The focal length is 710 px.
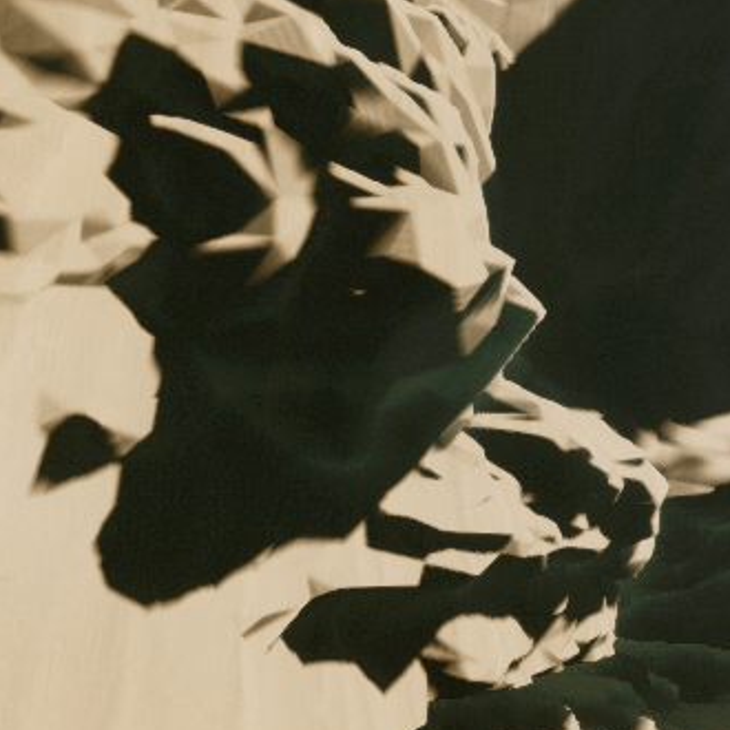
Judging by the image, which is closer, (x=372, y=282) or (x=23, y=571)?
(x=23, y=571)

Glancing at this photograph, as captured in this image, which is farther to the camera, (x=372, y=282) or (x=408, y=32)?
(x=408, y=32)

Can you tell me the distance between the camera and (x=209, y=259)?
9.91 m

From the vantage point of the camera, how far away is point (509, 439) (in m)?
18.1

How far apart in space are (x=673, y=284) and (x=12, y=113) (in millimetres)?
22632

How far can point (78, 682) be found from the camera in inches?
336

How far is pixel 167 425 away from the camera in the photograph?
33.6ft

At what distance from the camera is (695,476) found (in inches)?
896

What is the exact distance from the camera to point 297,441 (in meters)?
12.1

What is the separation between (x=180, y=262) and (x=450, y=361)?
16.9ft

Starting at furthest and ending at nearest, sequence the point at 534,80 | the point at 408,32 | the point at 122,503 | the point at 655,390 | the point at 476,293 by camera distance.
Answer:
1. the point at 655,390
2. the point at 534,80
3. the point at 408,32
4. the point at 476,293
5. the point at 122,503

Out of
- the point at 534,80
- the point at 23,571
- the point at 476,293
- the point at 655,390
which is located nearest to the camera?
the point at 23,571

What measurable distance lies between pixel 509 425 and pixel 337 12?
10.4 metres

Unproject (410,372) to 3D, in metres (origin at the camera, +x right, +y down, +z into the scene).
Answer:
(0.83, 0.05, 12.35)

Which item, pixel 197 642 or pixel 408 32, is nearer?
pixel 197 642

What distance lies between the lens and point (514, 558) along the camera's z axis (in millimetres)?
16504

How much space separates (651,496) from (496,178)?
9583 millimetres

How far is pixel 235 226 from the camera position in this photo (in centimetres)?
1005

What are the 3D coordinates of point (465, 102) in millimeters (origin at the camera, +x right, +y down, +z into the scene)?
(2327, -6092, 15445)

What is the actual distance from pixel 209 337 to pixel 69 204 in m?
2.84

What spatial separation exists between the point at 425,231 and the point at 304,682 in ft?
24.7

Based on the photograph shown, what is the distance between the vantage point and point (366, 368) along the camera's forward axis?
10973mm

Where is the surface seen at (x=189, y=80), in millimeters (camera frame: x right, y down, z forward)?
(-2426, -3982, 9645)
